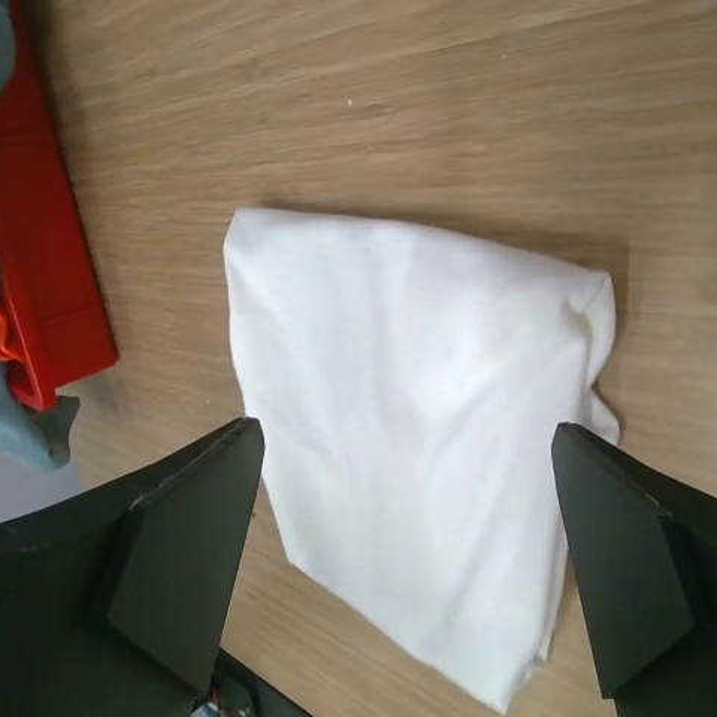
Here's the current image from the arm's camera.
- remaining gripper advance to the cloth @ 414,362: 9.4 centimetres
